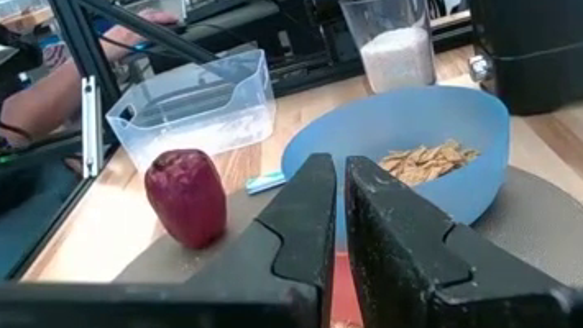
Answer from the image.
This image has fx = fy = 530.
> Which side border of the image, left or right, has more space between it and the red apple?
right
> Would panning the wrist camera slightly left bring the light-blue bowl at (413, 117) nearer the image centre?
no
